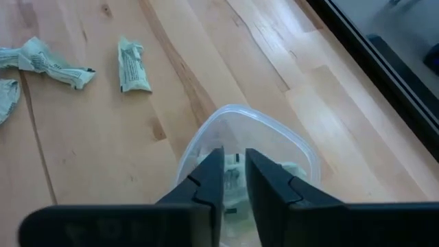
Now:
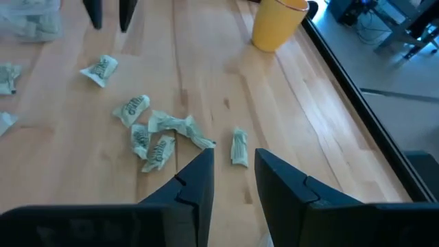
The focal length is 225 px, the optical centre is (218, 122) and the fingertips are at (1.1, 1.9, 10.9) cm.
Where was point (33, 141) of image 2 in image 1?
out of view
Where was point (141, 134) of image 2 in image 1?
out of view
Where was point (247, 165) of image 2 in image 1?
[149, 89]
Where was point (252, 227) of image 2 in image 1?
[170, 166]
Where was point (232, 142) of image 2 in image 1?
[118, 62]
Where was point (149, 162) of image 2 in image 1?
out of view
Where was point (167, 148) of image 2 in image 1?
[3, 97]
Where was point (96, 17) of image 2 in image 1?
out of view
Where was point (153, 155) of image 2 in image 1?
out of view
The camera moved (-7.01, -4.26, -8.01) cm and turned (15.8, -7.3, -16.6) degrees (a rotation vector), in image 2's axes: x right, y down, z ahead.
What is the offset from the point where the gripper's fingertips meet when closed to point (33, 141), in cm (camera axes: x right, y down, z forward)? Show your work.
Match in image 1: out of view, so can't triangulate
Depth by eye ≈ 23.1 cm
Right of the camera ≈ -19.2 cm
Down from the camera ≈ 2.1 cm
From the fingertips = (right, down, depth) - fingertips = (-19.2, 2.1, 23.1) - (1.1, 1.9, 10.9) = (-20.3, 0.2, 12.2) cm
Between the fingers? no
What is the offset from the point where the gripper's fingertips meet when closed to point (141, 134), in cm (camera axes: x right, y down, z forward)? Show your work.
Match in image 1: out of view, so can't triangulate
Depth by eye ≈ 26.4 cm
Right of the camera = (x - centre x) * depth / focal length = (141 - 218) * 26.4 / 225 = -9.0 cm
Down from the camera = (y - centre y) * depth / focal length = (134 - 122) * 26.4 / 225 = 1.4 cm
From the fingertips = (right, down, depth) - fingertips = (-9.0, 1.4, 26.4) - (1.1, 1.9, 10.9) = (-10.1, -0.5, 15.5) cm
Between the fingers? no
